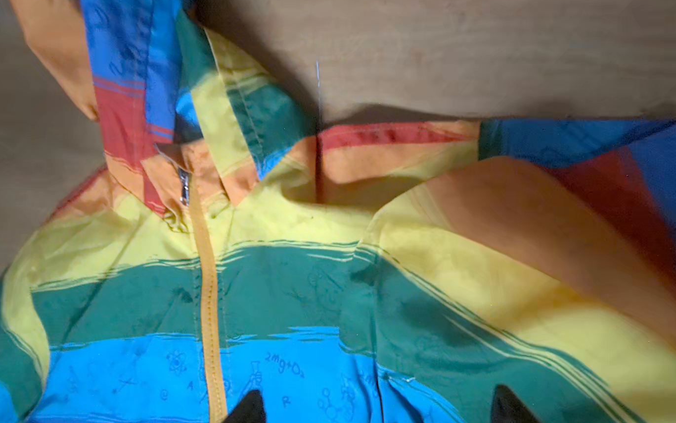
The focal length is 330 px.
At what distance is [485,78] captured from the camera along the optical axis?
0.18 metres

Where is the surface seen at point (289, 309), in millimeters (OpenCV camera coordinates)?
(-30, 58, 215)

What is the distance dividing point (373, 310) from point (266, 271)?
0.266 feet

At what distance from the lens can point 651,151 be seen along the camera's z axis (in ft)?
0.46

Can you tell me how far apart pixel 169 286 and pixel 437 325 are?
0.21 metres

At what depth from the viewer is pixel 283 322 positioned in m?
0.22

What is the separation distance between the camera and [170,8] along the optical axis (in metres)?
0.25

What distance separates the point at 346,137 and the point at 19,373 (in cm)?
38.2

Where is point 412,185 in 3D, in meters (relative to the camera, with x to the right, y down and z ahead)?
(0.045, -0.014, 0.194)

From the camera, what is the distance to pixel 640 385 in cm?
11.5

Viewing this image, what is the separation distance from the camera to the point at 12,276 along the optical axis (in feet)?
1.17

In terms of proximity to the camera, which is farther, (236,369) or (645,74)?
(236,369)

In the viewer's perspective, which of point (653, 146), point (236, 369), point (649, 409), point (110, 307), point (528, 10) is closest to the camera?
point (649, 409)

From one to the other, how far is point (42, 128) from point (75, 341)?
21.7 centimetres

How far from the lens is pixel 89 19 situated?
248 mm

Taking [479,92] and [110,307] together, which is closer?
[479,92]

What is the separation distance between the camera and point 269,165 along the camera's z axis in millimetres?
220

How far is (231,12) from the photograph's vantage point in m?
0.28

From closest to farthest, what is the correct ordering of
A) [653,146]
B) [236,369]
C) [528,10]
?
[653,146]
[528,10]
[236,369]

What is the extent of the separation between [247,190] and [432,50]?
14.3cm

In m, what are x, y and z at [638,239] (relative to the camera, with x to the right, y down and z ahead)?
(0.139, 0.012, 0.142)

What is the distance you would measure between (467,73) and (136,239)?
10.75 inches
